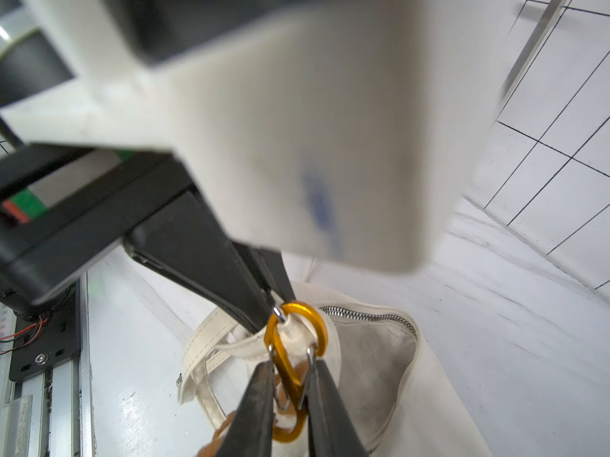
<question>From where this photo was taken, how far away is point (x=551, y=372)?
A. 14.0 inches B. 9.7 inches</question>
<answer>A. 14.0 inches</answer>
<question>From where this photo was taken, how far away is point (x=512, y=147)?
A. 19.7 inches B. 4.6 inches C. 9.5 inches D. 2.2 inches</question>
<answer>A. 19.7 inches</answer>
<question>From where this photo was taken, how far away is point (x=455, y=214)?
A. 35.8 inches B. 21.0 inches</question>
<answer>B. 21.0 inches</answer>
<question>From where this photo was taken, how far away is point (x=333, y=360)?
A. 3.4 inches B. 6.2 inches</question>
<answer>B. 6.2 inches</answer>
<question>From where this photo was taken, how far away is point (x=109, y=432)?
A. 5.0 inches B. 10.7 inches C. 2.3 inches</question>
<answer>B. 10.7 inches</answer>
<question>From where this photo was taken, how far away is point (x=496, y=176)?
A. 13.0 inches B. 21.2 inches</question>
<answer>B. 21.2 inches</answer>
